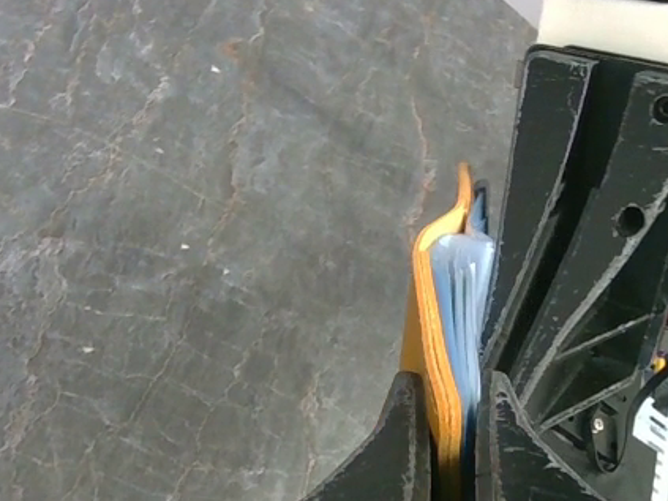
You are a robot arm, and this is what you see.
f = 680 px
> Estimate the distance between the camera and the orange cover at (x=435, y=315). Report lengths in centimeters.
Maybe 12.2 centimeters.
> If I'm looking through this camera, how far away is pixel (x=120, y=237) (centimeters)?
Close to 36.3 centimeters.
> Camera distance of pixel (x=82, y=500) (centimeters)?
Depth: 30.2 centimeters.
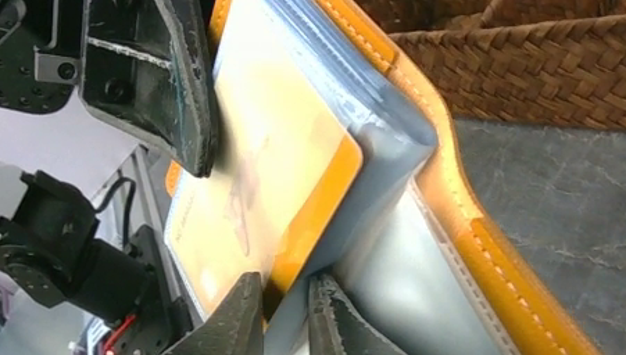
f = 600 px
> Estimate the distance between the camera and the pale grey-white card at (x=254, y=144). Report lengths in centimeters.
Maybe 14.8 centimeters.
> If I'm looking through this camera, how far away is pixel (x=460, y=46) (centimeters)?
Close to 32.3 centimeters.
> Camera distance of pixel (x=325, y=300) (centimeters)?
Depth: 11.9 centimeters.
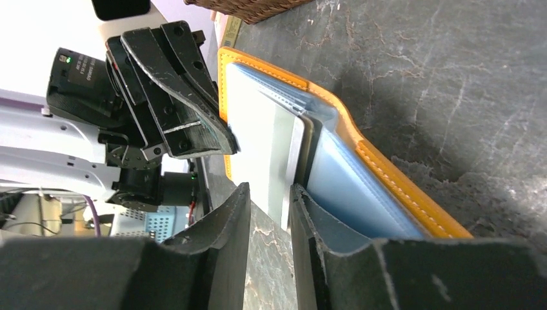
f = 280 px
> Estimate the distance between the camera and pixel (x=266, y=90). Report lengths in centimeters.
Maybe 13.1 centimeters.
> If I'm looking through this camera, how far away is the pale grey-white credit card at (x=261, y=145) (centimeters)?
Close to 14.8 centimeters.
> Camera distance of pixel (x=60, y=17) (centimeters)?
Depth: 57.1 centimeters.
